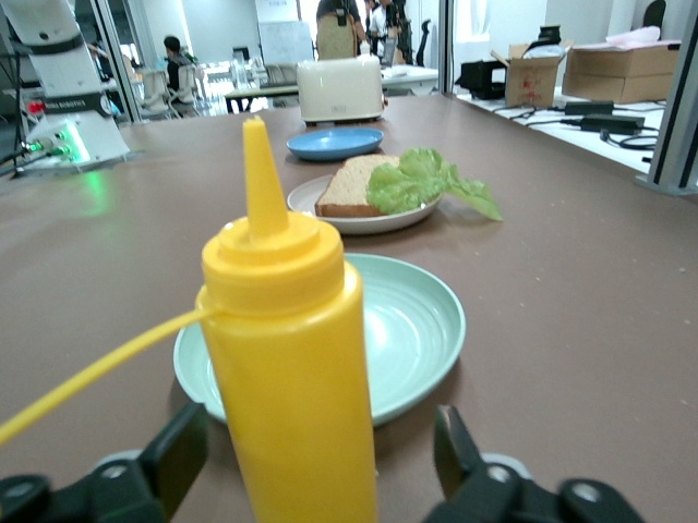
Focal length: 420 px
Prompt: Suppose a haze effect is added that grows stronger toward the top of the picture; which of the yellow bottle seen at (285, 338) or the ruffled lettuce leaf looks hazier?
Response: The ruffled lettuce leaf.

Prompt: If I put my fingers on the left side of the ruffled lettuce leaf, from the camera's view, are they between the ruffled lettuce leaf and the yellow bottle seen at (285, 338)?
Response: Yes.

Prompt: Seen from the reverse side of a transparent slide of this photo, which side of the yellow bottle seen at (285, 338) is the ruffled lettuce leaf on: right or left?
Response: Left.

